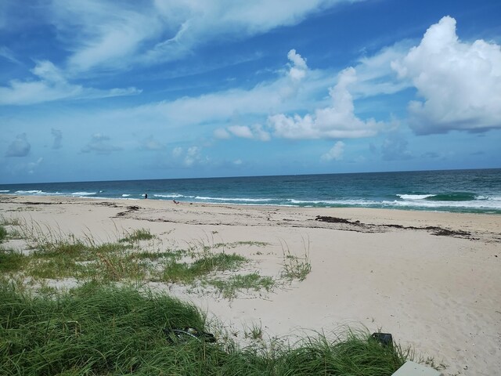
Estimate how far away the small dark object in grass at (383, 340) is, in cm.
412.9
